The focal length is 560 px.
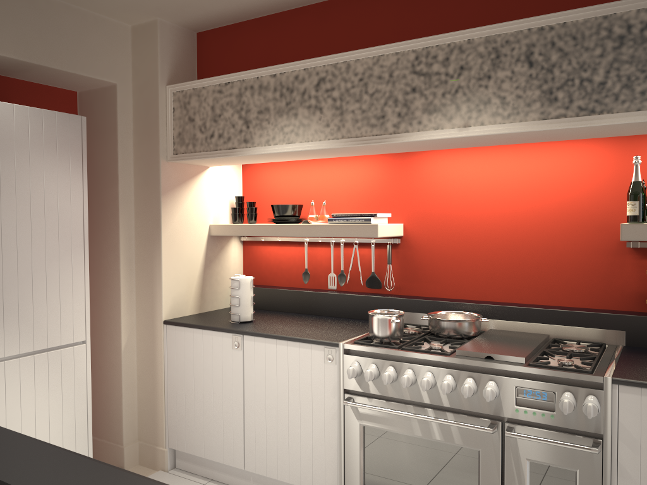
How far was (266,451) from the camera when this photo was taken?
130 inches

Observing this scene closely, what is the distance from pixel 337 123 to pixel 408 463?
5.97 ft

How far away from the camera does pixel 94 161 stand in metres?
3.88

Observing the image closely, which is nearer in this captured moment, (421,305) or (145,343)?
(421,305)

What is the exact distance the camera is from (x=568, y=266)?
317cm

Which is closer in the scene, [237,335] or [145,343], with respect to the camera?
[237,335]

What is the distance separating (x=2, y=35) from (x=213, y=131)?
1.24 metres

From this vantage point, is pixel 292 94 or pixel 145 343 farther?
pixel 145 343

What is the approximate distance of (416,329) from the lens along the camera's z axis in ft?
11.0

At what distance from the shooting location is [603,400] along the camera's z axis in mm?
2339

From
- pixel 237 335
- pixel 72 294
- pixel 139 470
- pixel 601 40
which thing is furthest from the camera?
pixel 139 470

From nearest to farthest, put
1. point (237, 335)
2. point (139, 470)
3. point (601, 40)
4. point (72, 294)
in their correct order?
1. point (601, 40)
2. point (72, 294)
3. point (237, 335)
4. point (139, 470)

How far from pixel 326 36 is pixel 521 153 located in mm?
1356

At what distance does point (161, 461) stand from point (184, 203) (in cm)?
175

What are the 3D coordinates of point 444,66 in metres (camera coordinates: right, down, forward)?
(0.59, -0.84, 2.73)

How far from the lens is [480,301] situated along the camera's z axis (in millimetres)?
3398

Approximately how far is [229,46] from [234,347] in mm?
2015

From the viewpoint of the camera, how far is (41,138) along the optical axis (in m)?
2.96

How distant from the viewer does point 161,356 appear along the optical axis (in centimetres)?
375

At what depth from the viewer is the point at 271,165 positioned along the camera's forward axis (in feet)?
13.9

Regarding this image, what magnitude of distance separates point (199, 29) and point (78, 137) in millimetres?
1271

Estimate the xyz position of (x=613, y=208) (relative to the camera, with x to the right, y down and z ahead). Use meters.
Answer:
(1.57, -0.17, 3.04)

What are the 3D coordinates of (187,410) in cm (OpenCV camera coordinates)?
(-88, 111, 364)
